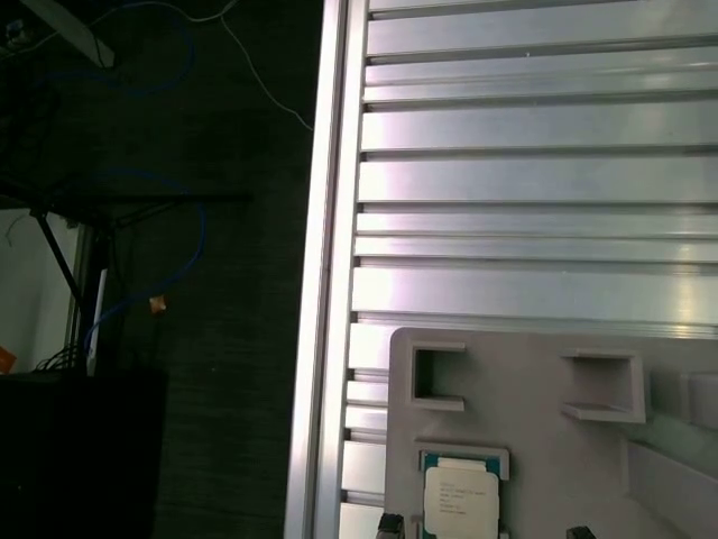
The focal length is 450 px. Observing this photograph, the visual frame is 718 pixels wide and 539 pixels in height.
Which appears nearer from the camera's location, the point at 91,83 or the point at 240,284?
the point at 240,284

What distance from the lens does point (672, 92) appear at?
0.296 meters

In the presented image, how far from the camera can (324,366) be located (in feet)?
0.989

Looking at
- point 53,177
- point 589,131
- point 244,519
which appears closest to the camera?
point 589,131

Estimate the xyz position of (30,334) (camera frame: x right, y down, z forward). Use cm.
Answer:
(-75.3, 13.5, 100.4)

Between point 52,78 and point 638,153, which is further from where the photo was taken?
point 52,78

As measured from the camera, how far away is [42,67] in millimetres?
1197

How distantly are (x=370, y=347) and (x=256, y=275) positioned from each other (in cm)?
81.2

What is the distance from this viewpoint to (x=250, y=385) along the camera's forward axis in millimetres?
1041

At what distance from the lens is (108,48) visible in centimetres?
116.6

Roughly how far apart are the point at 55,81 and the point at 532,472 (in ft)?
4.768

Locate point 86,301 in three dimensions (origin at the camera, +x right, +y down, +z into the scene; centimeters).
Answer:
(-66.2, 6.4, 106.7)

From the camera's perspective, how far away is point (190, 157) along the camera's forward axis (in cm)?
112.3

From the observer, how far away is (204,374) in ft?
3.473

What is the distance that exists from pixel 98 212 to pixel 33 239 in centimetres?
15.2

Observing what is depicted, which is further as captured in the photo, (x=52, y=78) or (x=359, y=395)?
(x=52, y=78)

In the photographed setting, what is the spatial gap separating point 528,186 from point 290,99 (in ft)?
3.103

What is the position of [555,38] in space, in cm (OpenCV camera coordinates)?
(13.6, -16.4, 30.6)

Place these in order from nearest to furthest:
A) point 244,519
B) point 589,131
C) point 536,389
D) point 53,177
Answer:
point 536,389
point 589,131
point 244,519
point 53,177

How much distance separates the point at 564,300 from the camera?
0.291 m

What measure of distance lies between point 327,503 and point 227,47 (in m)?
1.184

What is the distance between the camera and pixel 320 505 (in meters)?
0.294

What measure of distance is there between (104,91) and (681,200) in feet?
4.332
